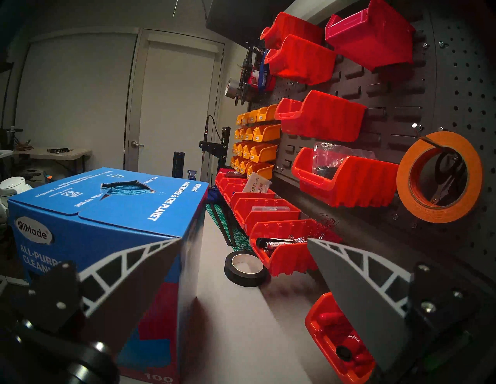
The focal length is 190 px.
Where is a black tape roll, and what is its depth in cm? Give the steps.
Position in the image: (245, 270)
Edge pixels: (231, 252), (256, 286)
Apparent size = √((256 − 231)² + (286 − 252)²) = 42 px
True size ≈ 10.7 cm
Depth = focal length × true size / apparent size = 190 × 10.7 / 42 = 48.4 cm
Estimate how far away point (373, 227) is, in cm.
32.9
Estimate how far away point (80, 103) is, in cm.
195.1
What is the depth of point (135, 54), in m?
1.99
